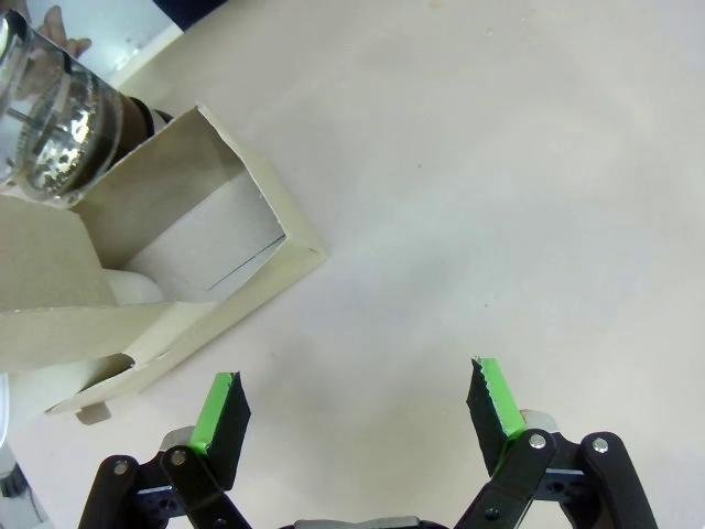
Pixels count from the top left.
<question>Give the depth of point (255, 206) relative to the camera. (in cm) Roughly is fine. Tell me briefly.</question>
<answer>In camera coordinates, point (255, 206) has a depth of 26 centimeters.</answer>
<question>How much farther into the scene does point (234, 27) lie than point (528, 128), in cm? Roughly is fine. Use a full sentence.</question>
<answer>The distance from the camera to point (234, 27) minus the distance to point (528, 128) comes out to 4 centimeters.</answer>
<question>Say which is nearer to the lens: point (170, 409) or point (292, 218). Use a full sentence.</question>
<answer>Out of point (170, 409) and point (292, 218), closest to the camera is point (292, 218).</answer>
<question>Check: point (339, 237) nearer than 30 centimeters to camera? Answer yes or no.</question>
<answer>Yes</answer>
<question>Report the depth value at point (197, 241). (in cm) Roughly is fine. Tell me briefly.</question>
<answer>Point (197, 241) lies at roughly 26 centimeters from the camera.</answer>
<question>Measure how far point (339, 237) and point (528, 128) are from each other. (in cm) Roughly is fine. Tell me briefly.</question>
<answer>Straight-line distance, point (339, 237) to point (528, 128): 14 centimeters.</answer>
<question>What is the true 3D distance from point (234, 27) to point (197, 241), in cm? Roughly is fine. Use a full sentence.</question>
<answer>The direct distance between point (234, 27) and point (197, 241) works out to 18 centimeters.</answer>
